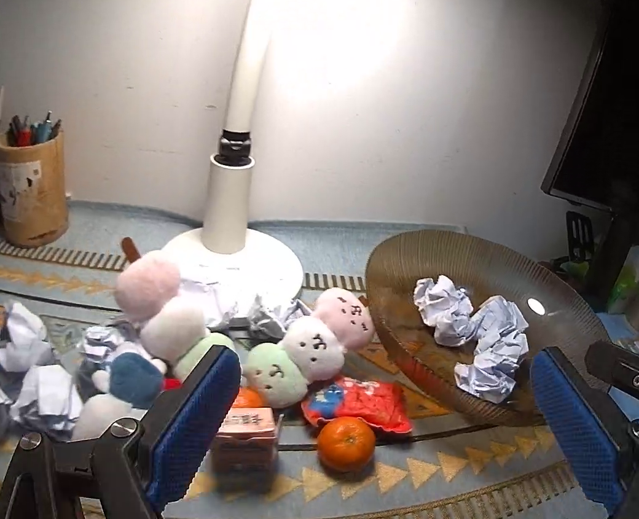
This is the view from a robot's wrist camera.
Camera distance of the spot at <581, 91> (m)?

Somewhere near 0.322 m.

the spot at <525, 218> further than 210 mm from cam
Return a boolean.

True

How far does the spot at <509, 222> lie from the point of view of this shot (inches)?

Around 20.9 in.

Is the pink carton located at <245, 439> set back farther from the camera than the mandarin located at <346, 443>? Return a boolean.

False

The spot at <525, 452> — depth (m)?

The camera is 0.263 m from the spot at <525, 452>.

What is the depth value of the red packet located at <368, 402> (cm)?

Depth: 27.2 cm.

